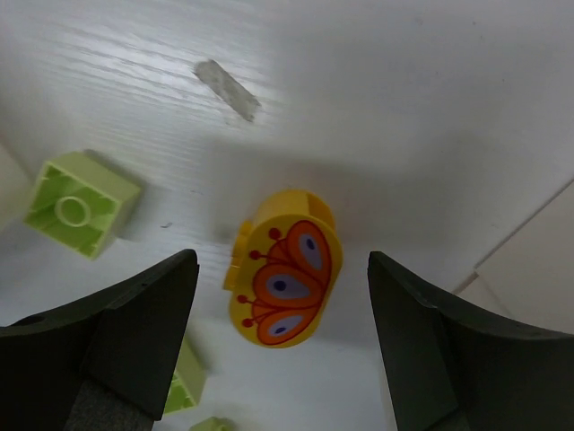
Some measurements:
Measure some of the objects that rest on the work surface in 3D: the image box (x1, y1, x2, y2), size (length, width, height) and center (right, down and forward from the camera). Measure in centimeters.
1. yellow butterfly toy block: [224, 190, 343, 347], [6.2, 4.1, 3.1], [-0.3, 2.1, 15.3] cm
2. green toy block: [24, 152, 141, 259], [3.4, 3.3, 2.2], [-8.4, -0.6, 15.0] cm

